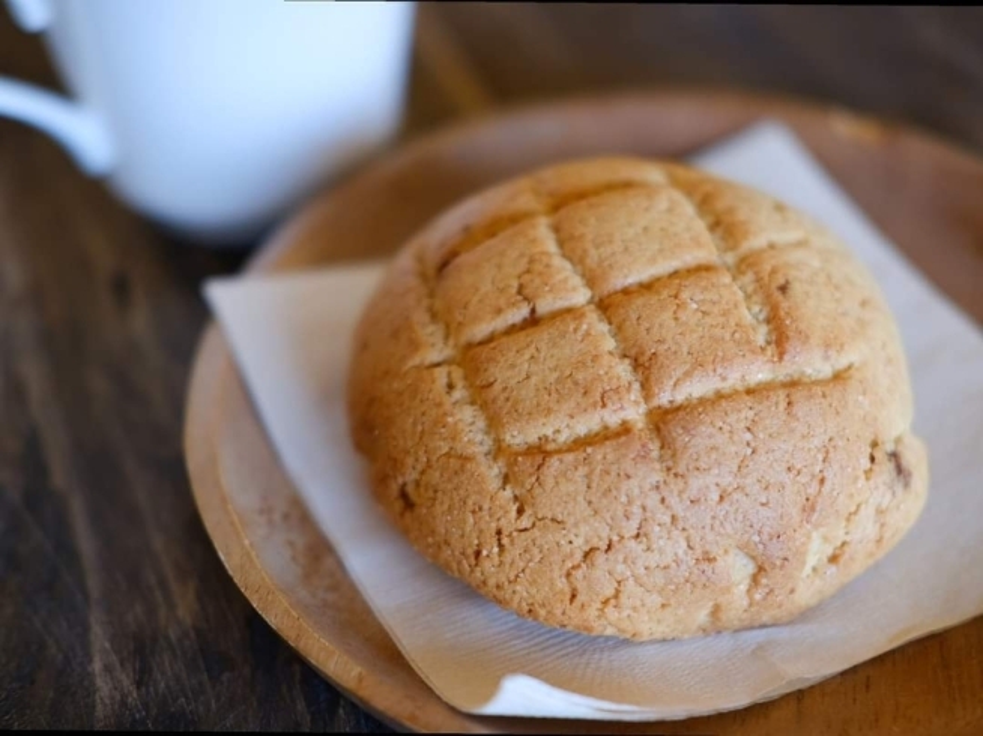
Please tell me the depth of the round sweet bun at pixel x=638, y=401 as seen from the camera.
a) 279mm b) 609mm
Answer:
a)
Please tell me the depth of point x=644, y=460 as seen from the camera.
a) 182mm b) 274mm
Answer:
b)
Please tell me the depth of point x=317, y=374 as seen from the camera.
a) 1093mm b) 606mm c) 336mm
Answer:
c)
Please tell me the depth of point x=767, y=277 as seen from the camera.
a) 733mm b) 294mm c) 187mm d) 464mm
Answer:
b)
